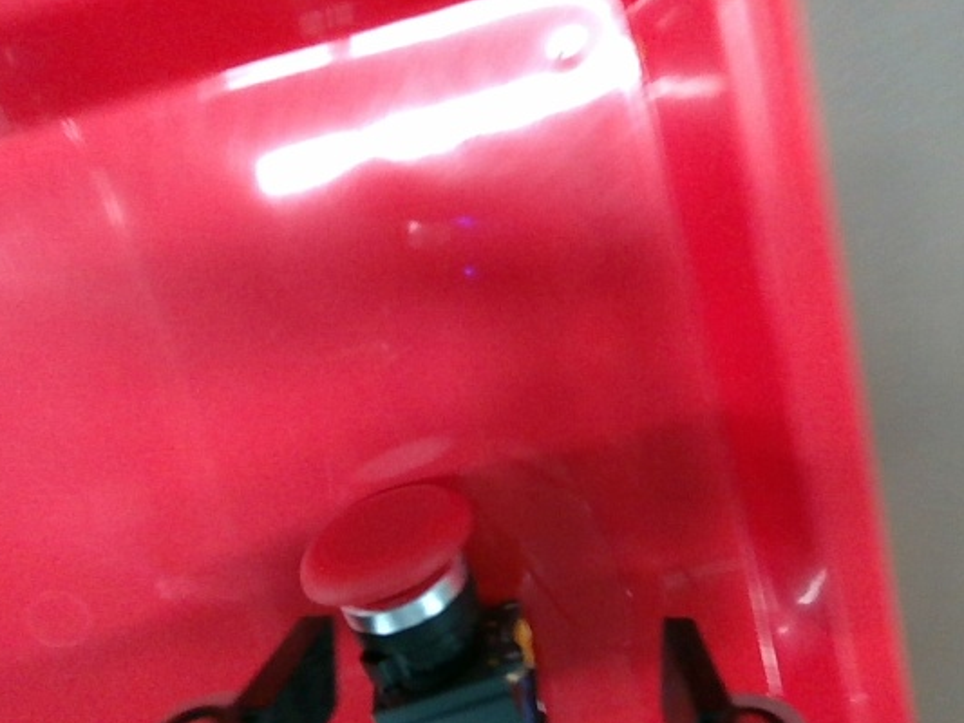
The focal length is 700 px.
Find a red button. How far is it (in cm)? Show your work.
Location: (387, 548)
Opposite edges: (304, 590), (469, 508)
Size in pixels = √((469 − 304)² + (590 − 508)²) = 184 px
Physical size ≈ 4.0 cm
Distance = focal length × physical size ÷ size in pixels = 700 × 4.0 ÷ 184 = 15.2 cm
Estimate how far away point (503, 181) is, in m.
0.155
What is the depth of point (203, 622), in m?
0.176
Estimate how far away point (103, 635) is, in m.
0.174
